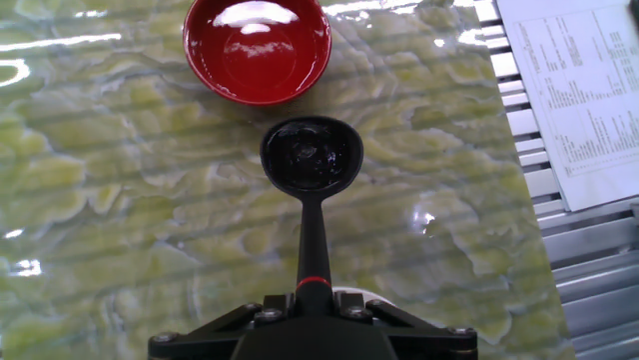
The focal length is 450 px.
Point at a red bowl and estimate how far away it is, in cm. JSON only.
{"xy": [256, 41], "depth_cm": 54.3}
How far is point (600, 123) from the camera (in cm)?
58.7
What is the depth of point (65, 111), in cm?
51.0
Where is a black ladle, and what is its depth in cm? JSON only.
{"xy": [312, 151], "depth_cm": 30.0}
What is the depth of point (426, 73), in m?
0.573
